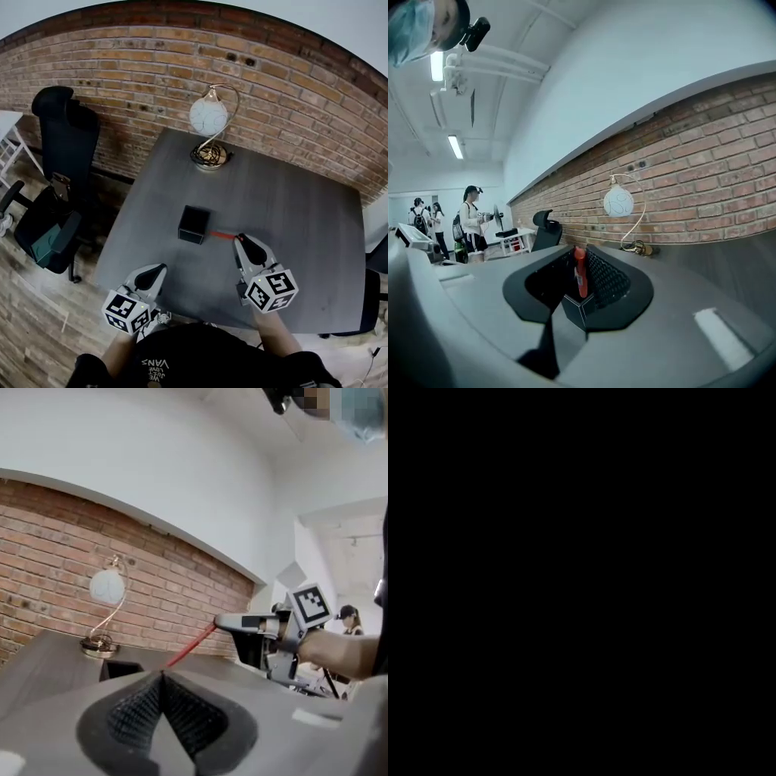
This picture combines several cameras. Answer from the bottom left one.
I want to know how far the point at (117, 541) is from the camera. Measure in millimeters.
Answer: It's 685 millimeters away.
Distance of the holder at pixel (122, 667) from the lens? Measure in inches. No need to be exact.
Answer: Roughly 10 inches from the viewpoint.
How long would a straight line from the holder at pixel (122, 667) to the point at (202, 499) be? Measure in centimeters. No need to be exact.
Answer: Approximately 93 centimeters.
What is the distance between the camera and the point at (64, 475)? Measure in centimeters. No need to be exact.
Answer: It's about 42 centimeters away.
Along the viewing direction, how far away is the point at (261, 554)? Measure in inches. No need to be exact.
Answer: I'd estimate 47 inches.
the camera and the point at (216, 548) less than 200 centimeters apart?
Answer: Yes.
